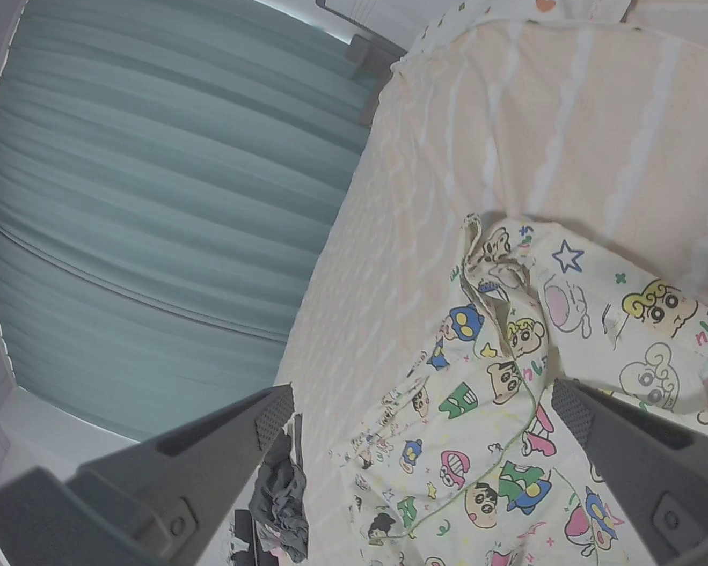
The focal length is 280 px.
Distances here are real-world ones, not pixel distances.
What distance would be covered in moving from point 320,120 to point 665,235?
151.0 cm

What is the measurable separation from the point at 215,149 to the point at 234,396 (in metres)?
1.70

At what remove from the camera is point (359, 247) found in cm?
77.7

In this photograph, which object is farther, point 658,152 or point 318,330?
point 318,330

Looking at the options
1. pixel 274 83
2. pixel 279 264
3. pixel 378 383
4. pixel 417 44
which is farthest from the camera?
pixel 279 264

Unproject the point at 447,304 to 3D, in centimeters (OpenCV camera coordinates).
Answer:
(11.5, 2.9, 33.4)

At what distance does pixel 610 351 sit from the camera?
135 mm

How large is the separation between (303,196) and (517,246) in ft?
4.60

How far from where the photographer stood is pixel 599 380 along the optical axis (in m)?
0.14

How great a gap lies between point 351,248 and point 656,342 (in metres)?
0.78

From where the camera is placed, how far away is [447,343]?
0.980 feet

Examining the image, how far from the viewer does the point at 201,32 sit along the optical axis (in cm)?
98.7

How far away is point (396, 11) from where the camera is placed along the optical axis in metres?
0.61

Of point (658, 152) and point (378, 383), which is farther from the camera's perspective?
point (378, 383)

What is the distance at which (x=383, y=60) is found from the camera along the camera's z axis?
3.336ft

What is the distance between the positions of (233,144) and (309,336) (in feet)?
3.31

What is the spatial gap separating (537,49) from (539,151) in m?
0.10

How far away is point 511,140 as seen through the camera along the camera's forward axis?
216mm

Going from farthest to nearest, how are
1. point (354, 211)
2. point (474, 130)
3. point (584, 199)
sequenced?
point (354, 211) > point (474, 130) > point (584, 199)

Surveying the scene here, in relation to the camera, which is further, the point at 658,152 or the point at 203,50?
the point at 203,50

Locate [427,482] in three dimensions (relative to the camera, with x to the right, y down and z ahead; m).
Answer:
(0.073, 0.233, 0.279)

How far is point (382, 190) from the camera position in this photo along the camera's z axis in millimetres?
695

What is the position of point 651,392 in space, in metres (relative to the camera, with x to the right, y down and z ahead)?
(0.169, 0.074, 0.100)
